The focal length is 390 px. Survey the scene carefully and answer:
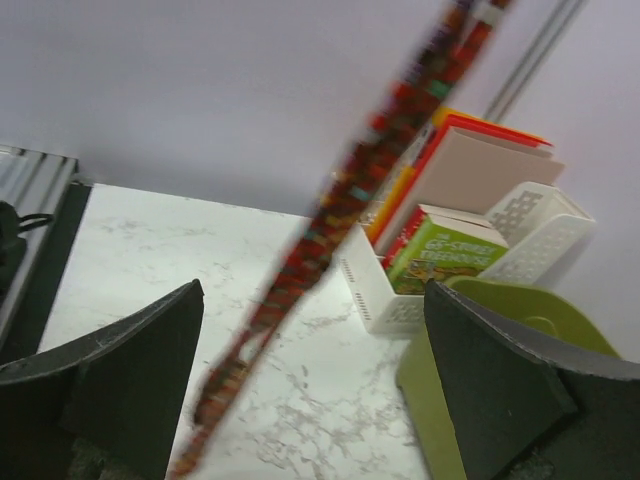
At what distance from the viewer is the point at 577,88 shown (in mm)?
632

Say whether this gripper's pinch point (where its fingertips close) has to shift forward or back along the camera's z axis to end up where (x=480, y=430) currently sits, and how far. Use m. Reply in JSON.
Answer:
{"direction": "back", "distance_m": 0.048}

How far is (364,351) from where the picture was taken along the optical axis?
58.7 centimetres

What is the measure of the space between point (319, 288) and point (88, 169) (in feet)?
1.513

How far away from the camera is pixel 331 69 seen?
0.663 meters

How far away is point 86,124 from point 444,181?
1.898ft

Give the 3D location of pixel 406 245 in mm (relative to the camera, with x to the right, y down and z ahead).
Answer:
(131, 7, 582)

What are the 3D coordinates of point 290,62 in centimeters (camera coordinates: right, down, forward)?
(-4.6, -29.4, 64.2)

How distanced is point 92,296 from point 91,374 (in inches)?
18.91

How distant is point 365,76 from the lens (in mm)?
683

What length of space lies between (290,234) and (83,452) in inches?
26.06

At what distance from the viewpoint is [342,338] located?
1.934ft

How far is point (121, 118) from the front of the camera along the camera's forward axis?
0.645m

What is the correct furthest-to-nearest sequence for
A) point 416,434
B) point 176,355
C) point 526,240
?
point 526,240
point 416,434
point 176,355

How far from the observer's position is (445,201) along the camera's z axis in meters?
0.582

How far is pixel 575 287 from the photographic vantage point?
59.7 centimetres

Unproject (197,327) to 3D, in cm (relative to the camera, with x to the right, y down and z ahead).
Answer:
(-4.5, 3.2, 14.5)

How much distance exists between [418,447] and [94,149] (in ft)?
2.259

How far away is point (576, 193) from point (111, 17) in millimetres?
746

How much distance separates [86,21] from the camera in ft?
1.790

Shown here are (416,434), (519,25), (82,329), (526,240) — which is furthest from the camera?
(519,25)

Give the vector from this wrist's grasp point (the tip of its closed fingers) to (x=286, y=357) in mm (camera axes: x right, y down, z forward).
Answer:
(-41, 137, 380)

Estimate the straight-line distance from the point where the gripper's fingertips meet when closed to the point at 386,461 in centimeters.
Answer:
41.4

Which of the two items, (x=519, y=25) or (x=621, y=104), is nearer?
(x=621, y=104)

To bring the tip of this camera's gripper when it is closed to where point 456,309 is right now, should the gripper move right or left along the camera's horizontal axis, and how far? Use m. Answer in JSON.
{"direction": "right", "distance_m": 0.044}

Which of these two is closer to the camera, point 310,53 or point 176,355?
point 176,355

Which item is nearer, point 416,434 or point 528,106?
point 416,434
